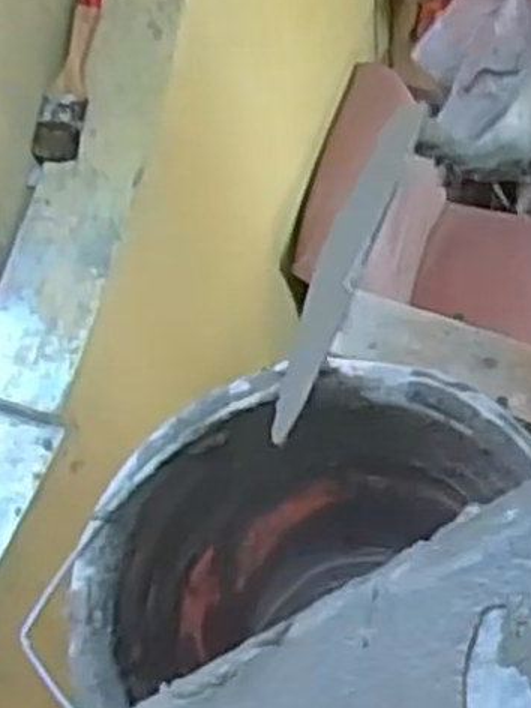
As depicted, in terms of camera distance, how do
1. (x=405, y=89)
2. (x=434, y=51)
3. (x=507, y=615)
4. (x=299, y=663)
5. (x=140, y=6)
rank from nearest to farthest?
(x=507, y=615), (x=299, y=663), (x=434, y=51), (x=140, y=6), (x=405, y=89)

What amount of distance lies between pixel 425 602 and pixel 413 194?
1.797 m

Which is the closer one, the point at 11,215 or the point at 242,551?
the point at 242,551

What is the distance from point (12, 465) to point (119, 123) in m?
0.388

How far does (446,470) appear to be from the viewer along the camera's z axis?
583mm

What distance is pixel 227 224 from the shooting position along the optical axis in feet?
6.430

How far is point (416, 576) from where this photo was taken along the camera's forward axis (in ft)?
1.018

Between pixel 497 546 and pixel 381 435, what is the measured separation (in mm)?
294

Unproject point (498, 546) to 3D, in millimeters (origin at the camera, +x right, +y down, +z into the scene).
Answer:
(68, 56, 296)

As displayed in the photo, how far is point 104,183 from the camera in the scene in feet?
3.854

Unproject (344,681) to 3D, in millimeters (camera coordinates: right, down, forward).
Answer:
(24, 98, 309)

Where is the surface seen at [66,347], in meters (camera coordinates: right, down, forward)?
(-0.209, -0.008, 1.144)

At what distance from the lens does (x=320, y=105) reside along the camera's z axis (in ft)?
6.242

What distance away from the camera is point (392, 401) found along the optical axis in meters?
0.557

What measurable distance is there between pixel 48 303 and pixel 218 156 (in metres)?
0.805

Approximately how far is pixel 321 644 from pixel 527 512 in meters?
0.076

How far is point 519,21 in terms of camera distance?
1.228ft

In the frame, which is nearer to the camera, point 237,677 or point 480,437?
point 237,677

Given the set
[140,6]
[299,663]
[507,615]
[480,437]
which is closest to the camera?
[507,615]

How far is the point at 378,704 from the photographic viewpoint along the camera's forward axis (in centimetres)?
30.1

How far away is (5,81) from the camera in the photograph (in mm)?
1123

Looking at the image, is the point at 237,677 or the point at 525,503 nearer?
the point at 525,503

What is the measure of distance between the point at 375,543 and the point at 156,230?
128.9 cm
